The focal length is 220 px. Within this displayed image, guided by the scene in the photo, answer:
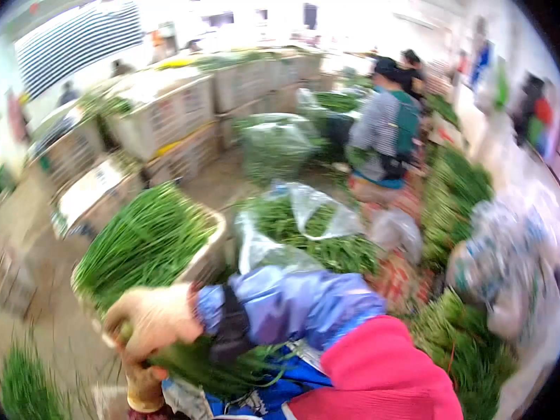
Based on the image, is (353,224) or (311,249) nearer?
(311,249)

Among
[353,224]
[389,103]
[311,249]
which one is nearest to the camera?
[311,249]

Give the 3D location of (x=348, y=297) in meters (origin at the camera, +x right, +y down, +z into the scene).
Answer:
(0.081, 0.101, 0.226)

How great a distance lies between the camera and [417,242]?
1124 mm

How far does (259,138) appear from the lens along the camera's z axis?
1301 mm

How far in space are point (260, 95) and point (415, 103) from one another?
1.285 meters

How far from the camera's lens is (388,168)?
1220mm

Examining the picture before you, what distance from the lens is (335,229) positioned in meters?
0.815

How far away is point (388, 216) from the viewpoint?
125.3 cm

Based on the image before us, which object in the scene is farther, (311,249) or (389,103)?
(389,103)

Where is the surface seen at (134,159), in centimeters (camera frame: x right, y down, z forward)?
(-92.9, -33.7, 112.2)

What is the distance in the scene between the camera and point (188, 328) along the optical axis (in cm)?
19.3

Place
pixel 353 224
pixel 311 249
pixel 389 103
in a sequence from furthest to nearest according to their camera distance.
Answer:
pixel 389 103 → pixel 353 224 → pixel 311 249

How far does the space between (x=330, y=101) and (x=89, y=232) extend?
1.965 metres

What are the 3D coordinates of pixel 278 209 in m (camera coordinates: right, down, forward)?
(-0.005, -0.002, 0.922)

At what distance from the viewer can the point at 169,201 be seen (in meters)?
0.786

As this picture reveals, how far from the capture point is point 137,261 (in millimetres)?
641

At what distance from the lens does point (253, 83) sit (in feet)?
5.330

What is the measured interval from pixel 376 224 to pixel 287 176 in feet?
2.440

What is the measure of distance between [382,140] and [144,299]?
4.301 feet

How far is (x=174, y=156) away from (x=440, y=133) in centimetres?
347.1

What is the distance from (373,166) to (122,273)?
1416mm
